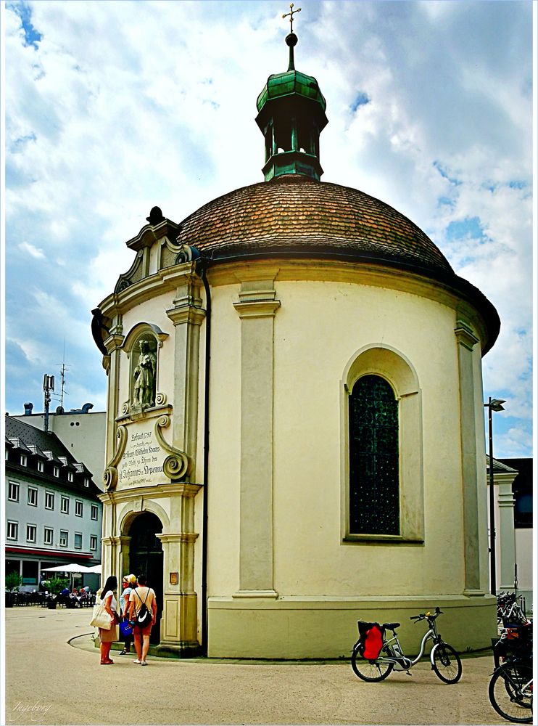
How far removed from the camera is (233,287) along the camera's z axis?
656 inches

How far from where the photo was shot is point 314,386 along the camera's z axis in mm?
15938

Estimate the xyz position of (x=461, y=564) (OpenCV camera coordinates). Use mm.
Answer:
(3964, 4144, 16812)

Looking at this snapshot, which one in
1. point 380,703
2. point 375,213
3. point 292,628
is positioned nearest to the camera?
point 380,703

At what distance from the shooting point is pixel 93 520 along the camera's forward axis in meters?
56.9

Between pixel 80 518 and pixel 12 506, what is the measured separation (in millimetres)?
9952

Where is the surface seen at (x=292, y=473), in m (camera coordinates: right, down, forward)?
(0.45, 2.11, 15.55)

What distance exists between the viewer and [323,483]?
15.6 m

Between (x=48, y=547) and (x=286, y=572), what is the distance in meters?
37.4

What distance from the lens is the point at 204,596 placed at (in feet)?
50.9

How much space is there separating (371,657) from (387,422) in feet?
19.9

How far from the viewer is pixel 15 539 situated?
45.1m

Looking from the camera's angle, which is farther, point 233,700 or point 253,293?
point 253,293

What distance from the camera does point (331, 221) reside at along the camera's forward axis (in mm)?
17766

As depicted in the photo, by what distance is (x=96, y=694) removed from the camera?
11109 mm

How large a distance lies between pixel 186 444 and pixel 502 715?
8.36m

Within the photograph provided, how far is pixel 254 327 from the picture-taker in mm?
16219

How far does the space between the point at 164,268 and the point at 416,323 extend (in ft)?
17.6

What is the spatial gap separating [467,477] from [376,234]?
18.3 feet

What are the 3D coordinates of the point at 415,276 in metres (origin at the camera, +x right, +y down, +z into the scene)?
(3.02, -1.77, 16.86)

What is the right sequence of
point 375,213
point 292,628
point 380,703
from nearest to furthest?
point 380,703
point 292,628
point 375,213

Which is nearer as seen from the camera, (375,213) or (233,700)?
(233,700)

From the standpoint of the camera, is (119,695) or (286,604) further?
(286,604)
